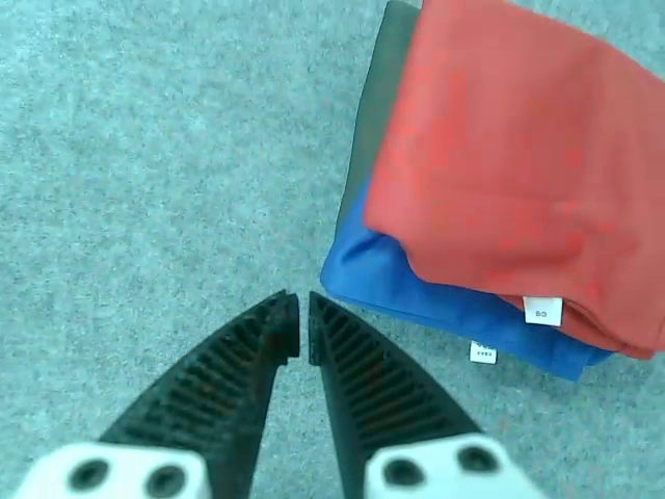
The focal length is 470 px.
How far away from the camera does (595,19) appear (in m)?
0.33

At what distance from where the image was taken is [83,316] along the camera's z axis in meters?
0.27

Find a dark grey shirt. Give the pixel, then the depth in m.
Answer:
(376, 113), 0.265 m

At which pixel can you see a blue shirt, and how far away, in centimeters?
[416, 287], 24.4 centimeters

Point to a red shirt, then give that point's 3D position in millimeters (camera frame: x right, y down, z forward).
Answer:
(521,156), at (93, -42, 227)

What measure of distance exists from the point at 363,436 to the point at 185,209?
22.2 cm

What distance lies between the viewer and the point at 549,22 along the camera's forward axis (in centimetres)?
23.5

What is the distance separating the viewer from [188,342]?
10.89 inches

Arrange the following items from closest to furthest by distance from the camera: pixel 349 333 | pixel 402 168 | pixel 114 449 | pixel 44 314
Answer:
pixel 114 449
pixel 349 333
pixel 402 168
pixel 44 314

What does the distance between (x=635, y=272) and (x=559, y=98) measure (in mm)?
91

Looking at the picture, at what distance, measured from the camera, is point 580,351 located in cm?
25.1

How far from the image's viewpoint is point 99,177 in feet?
0.90

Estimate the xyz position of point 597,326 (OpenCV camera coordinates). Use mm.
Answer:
(129, 40, 225)

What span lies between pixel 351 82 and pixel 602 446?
11.28 inches

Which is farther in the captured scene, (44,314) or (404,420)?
(44,314)

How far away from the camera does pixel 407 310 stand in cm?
24.6

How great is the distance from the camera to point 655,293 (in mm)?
222

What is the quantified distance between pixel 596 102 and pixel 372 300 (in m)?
0.15

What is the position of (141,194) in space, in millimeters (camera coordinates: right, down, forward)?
(-109, -29, 278)
